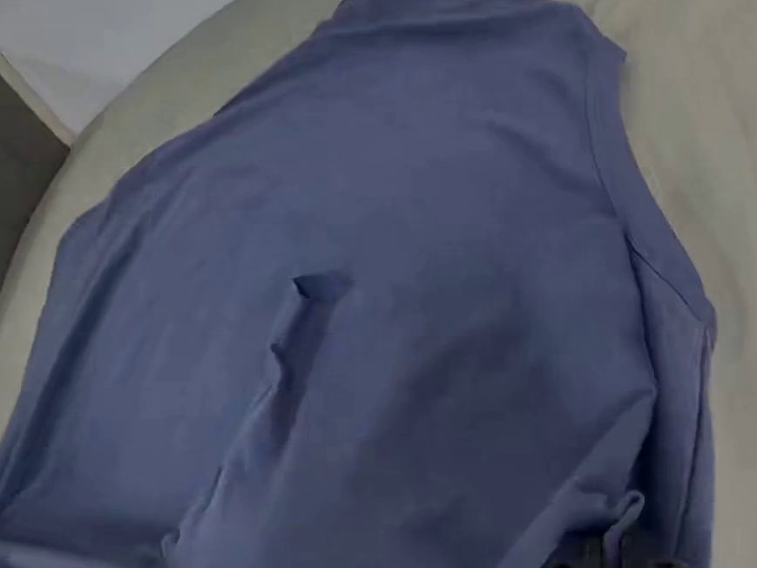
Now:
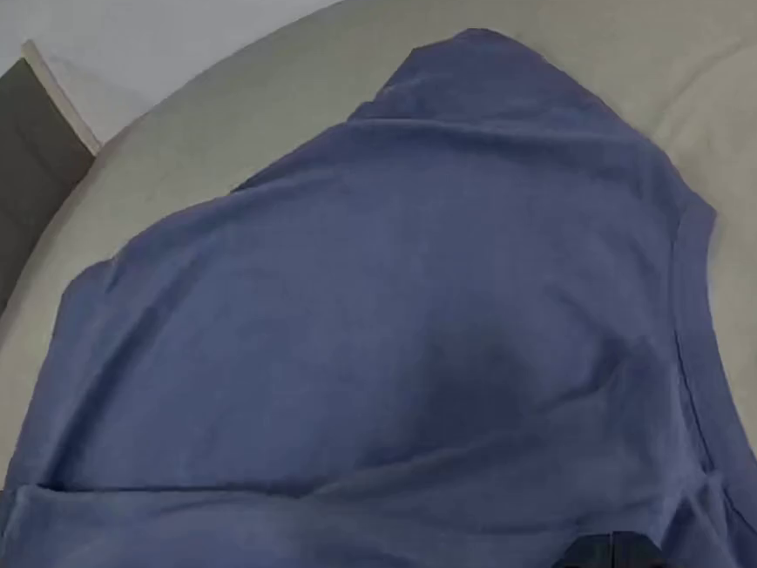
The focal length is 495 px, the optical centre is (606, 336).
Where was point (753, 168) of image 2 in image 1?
[680, 39]
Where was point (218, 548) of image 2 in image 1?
[191, 425]
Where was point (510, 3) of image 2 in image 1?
out of view
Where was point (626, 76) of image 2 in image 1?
out of view
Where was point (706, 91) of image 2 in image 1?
out of view
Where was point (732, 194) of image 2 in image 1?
[659, 60]
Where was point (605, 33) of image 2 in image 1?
out of view
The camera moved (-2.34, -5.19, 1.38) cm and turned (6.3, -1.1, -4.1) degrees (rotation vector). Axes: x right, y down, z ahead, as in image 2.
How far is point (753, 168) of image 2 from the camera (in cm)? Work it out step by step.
Match in image 1: (680, 39)
Lens distortion: too large to triangulate
Depth ≈ 28.0 cm
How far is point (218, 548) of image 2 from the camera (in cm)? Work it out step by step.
Match in image 1: (191, 425)
Lens distortion: too large to triangulate
Depth ≈ 17.9 cm
